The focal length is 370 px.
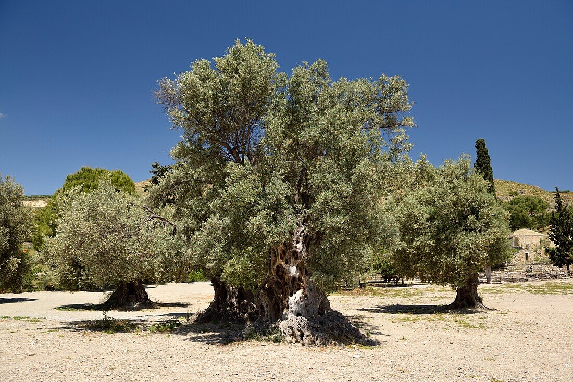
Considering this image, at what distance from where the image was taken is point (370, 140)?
45.3ft

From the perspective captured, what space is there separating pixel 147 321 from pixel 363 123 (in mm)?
14823

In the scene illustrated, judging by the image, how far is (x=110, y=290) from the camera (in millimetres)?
40031

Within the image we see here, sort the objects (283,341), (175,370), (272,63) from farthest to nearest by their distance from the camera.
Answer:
(272,63) > (283,341) > (175,370)

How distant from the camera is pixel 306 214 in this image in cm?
1319

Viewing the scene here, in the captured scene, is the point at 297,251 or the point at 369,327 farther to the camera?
the point at 369,327

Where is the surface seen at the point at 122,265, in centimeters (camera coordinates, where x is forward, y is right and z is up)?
(1539, -685, -312)

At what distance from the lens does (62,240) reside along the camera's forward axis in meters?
16.5

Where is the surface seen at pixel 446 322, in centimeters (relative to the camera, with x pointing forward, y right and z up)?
(1866, 807, -667)

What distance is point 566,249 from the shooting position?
48969 mm

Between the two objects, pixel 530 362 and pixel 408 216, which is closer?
pixel 530 362

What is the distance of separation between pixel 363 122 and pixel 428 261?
12.2m

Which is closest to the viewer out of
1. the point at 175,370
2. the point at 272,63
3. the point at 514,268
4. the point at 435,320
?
the point at 175,370

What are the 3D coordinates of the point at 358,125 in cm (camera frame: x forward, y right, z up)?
(1397, 271, 249)

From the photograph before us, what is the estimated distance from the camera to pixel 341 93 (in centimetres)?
1600

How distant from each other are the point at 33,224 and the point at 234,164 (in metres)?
23.0

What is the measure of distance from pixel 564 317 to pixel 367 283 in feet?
93.4

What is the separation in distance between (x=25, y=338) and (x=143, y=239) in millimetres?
5384

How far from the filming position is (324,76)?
16.5 metres

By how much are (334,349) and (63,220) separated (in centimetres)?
1825

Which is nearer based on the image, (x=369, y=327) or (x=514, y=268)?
(x=369, y=327)

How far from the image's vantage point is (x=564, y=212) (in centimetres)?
5112

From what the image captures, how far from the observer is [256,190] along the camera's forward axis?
512 inches
